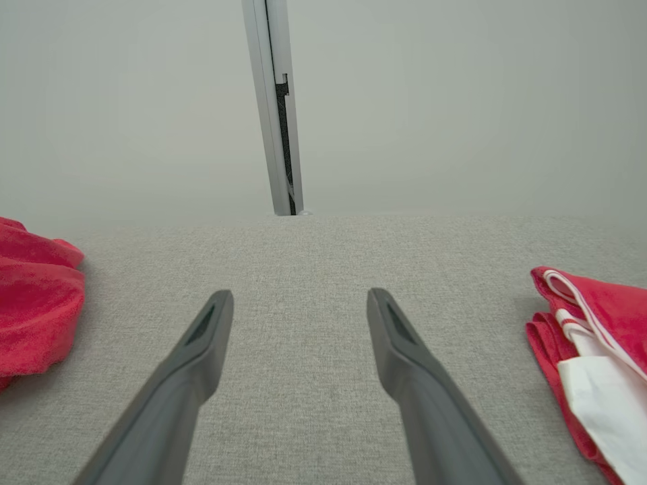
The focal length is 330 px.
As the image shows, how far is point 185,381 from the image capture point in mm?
68

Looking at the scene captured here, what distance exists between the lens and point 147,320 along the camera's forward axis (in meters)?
0.239

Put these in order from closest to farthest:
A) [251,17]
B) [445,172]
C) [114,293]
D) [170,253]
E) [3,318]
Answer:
[3,318]
[114,293]
[170,253]
[251,17]
[445,172]

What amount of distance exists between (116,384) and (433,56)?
64.9cm

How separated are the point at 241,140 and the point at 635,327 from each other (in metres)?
0.620

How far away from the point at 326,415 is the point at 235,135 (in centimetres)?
58.5

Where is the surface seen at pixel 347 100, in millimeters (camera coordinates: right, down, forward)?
(41, -256, 627)

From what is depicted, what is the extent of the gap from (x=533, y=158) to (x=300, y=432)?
70.2cm

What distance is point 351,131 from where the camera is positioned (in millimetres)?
653

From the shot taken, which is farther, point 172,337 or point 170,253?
point 170,253

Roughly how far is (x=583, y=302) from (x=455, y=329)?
73 mm

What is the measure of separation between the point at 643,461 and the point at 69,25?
842 mm

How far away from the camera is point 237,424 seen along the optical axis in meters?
0.169

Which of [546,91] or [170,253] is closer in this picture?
[170,253]

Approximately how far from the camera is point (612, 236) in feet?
1.154

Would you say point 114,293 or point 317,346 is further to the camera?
point 114,293

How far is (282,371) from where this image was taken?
0.198m

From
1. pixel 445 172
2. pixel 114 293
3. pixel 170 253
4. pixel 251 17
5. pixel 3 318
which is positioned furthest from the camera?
pixel 445 172

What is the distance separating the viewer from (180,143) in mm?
648

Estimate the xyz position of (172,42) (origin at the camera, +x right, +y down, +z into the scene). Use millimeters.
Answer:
(-258, -343, 567)

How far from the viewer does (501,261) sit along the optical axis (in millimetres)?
303

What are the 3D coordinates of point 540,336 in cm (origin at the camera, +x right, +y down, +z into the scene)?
(13.6, 5.9, 21.4)

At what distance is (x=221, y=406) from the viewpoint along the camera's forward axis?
0.583ft
